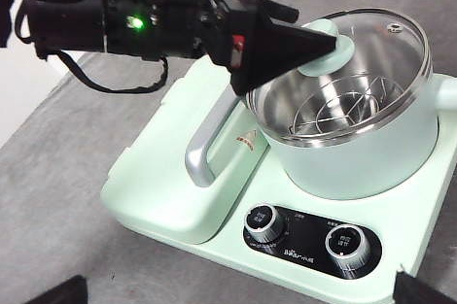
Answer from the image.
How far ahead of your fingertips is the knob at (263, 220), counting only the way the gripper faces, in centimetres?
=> 26.3 centimetres in the pointing direction.
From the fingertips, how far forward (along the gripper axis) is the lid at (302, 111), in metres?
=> Looks like 0.290 metres.
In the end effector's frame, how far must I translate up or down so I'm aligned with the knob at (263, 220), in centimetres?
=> Move the gripper 10.8 centimetres down.
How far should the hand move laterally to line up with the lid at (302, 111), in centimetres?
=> Best guess: 5.6 centimetres right.
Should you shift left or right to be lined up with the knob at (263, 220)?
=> Right, no doubt.
